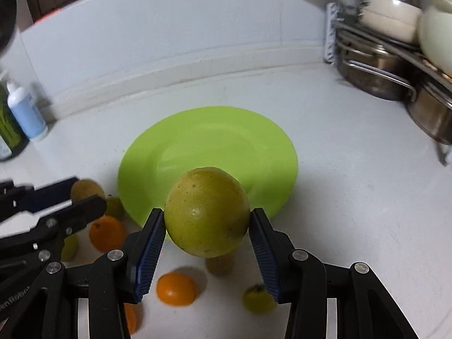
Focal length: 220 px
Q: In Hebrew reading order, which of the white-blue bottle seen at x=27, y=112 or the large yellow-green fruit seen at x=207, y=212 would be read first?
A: the large yellow-green fruit
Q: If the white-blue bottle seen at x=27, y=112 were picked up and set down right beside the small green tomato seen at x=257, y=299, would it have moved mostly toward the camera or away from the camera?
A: toward the camera
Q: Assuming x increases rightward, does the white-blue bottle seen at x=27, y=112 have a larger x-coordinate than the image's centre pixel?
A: no
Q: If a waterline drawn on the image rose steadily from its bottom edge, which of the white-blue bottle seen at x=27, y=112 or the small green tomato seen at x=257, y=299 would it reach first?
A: the small green tomato
